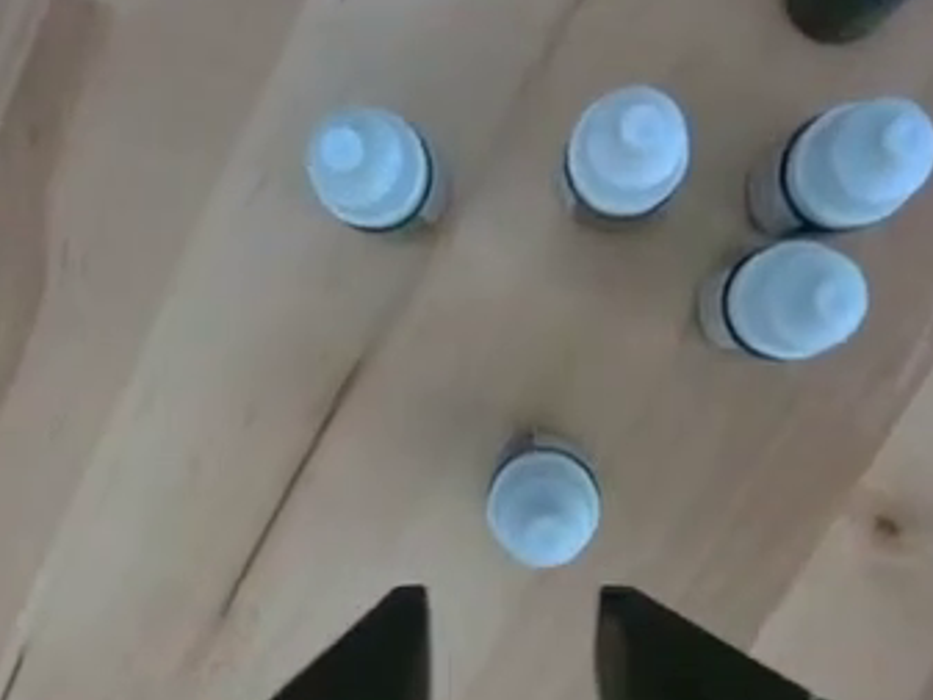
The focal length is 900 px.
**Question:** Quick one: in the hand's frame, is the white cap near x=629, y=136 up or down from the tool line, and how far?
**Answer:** Move the gripper 5.7 cm up.

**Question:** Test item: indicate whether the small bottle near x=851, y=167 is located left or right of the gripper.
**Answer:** My answer: right.

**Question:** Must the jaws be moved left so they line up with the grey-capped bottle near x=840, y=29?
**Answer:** No

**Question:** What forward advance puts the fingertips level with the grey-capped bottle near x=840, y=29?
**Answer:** It's 7.5 cm.

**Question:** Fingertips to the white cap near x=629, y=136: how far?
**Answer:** It's 7.0 cm.

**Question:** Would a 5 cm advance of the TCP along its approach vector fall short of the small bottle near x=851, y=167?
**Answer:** No

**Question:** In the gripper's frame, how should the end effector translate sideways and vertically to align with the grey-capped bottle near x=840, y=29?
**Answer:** Shift 5.8 cm right and 7.5 cm up.

